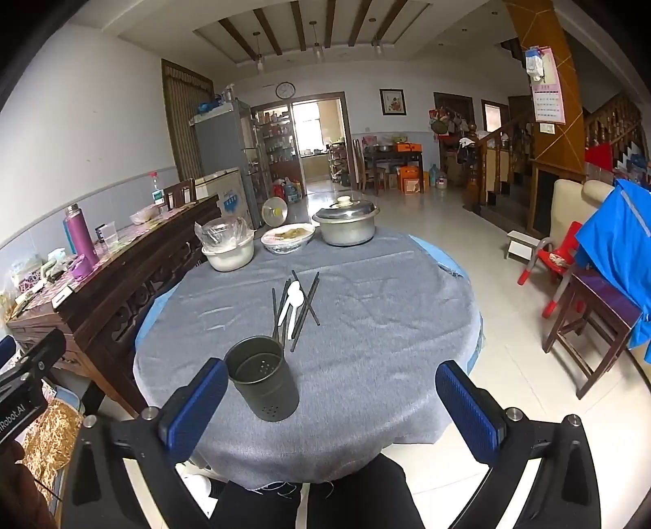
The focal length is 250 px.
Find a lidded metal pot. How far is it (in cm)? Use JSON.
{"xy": [346, 224], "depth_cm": 73.9}
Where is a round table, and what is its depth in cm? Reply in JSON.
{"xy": [387, 326], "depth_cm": 45.8}
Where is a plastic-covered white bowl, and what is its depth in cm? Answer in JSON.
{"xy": [229, 248], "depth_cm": 70.8}
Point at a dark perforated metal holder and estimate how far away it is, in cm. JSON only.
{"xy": [263, 381], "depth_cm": 26.5}
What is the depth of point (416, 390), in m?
0.329
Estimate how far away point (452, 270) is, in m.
0.577
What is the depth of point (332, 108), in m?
4.016
